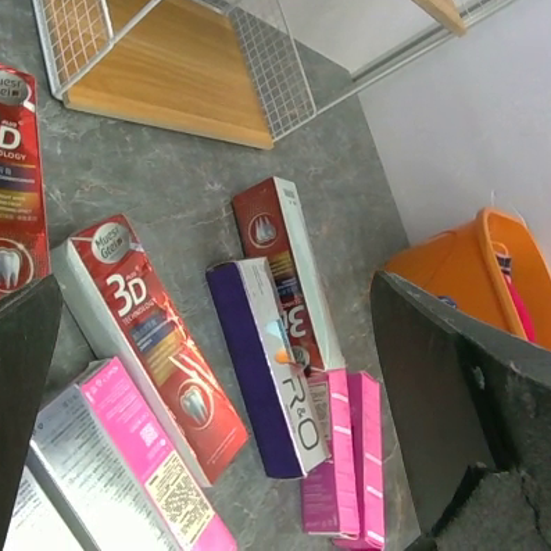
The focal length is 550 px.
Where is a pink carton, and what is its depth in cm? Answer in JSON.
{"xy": [331, 485], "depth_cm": 47.4}
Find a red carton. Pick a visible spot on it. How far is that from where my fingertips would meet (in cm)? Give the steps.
Where the fingertips would meet: pixel (214, 288), depth ≈ 14.9 cm
Red carton: pixel (269, 217), depth ≈ 54.1 cm
Ahead = object depth − fingertip depth = 54.1 − 14.9 = 39.2 cm
Right of the fingertips ≈ 5.1 cm
Down from the fingertips ≈ -2.1 cm
Distance = √(ahead² + right² + down²) = √(39.2² + 5.1² + (-2.1)²) = 39.6 cm
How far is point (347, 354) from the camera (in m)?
0.64
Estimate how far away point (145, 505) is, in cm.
33.0
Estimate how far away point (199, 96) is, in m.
0.58
